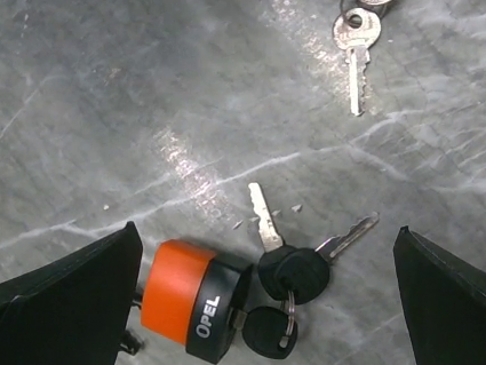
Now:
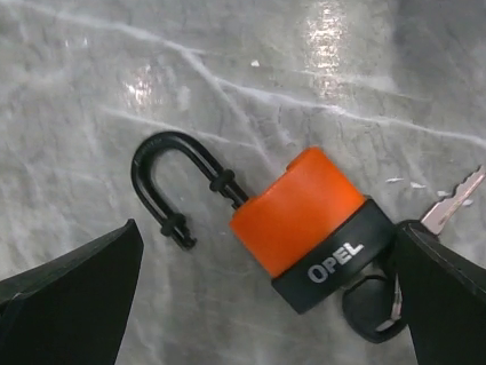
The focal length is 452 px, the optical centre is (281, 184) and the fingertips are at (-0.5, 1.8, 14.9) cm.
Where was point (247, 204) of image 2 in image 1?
[143, 303]
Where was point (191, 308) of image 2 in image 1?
out of view
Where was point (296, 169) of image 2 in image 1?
[156, 264]
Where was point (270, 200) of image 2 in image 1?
[151, 294]
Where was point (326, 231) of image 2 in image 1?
[192, 298]
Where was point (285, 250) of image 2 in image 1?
[177, 324]
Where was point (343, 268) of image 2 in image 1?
[215, 318]
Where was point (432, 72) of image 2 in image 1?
[212, 138]
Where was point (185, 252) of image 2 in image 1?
[139, 355]
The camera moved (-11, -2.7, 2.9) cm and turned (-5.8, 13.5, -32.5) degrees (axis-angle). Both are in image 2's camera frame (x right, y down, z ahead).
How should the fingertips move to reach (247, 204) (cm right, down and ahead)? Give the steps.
Same point in image 1: (143, 303)
Lens distortion: small
With the camera's turn undone = (143, 303) rotated by (5.8, -13.5, 32.5) degrees = (-13, 135)
Parallax in x = -13 − 247 = -260 px
Pixels from centre = -13 − 281 = -294 px
Depth = (focal length × move right − pixels from centre × move ahead) / parallax = (452 × (-11) − (-294) × 2.9) / (-260) = (-4972 − (-852.6)) / (-260) = -4119.4 / (-260) = 15.8 cm
Right of the camera = (x − centre x) × depth / focal length = (247 − 281) × 15.8 / 452 = -1.2 cm
Down from the camera = (y − centre y) × depth / focal length = (204 − 184) × 15.8 / 452 = 0.7 cm
From the fingertips = (right, down, depth) − fingertips = (-1.2, 0.7, 15.8) − (-0.5, 1.8, 14.9) = (-0.7, -1.1, 0.9) cm
Is that point where the fingertips would close? maybe
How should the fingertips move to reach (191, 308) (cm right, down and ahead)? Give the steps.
Same point in image 1: out of view, so can't triangulate
Estimated depth ≈ 17.7 cm
Right of the camera = (x − centre x) × depth / focal length = (191 − 281) × 17.7 / 452 = -3.5 cm
Down from the camera = (y − centre y) × depth / focal length = (308 − 184) × 17.7 / 452 = 4.9 cm
From the fingertips = (right, down, depth) − fingertips = (-3.5, 4.9, 17.7) − (-0.5, 1.8, 14.9) = (-3.0, 3.1, 2.8) cm
Is that point where the fingertips would close? no
